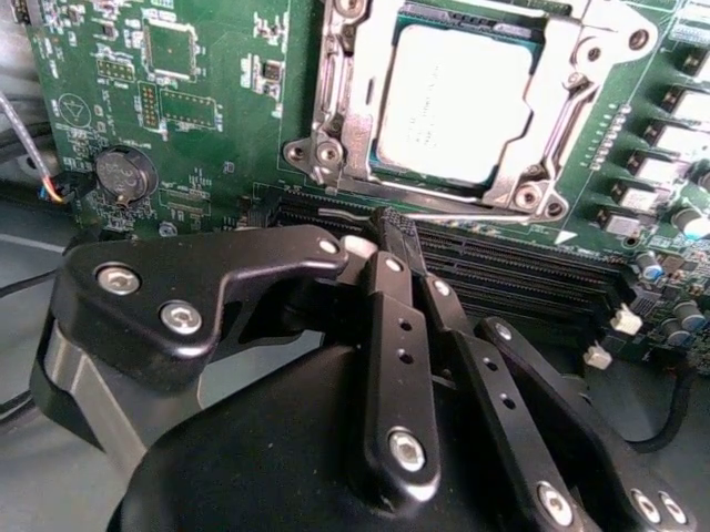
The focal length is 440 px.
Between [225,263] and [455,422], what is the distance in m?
0.055

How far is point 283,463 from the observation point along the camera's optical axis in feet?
0.207

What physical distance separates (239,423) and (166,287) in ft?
0.091

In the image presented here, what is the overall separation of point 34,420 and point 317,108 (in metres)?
0.131

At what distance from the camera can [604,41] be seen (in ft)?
0.392

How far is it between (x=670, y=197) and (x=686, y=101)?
35 mm

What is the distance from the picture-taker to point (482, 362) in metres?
0.094

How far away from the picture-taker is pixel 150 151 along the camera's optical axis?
16.6 cm

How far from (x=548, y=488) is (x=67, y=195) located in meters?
0.181

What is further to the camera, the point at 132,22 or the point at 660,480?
the point at 132,22

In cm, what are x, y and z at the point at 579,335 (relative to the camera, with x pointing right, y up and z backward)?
(9.3, -3.0, -18.1)

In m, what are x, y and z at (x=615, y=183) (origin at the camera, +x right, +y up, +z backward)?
(0.088, 0.027, -0.147)

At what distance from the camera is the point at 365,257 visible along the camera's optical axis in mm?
123

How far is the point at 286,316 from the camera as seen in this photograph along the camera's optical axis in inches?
4.34

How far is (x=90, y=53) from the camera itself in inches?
5.80

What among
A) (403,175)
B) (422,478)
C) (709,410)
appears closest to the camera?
(422,478)

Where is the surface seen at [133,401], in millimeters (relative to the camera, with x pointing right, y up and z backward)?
(-35, -22, -70)

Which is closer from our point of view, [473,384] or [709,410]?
[473,384]

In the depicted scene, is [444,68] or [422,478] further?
[444,68]

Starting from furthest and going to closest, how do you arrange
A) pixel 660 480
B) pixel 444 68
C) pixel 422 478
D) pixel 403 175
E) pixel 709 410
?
pixel 709 410 > pixel 403 175 > pixel 444 68 > pixel 660 480 > pixel 422 478

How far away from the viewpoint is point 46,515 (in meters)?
0.114

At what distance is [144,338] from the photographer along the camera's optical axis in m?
0.067

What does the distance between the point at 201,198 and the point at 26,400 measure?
8.9 centimetres
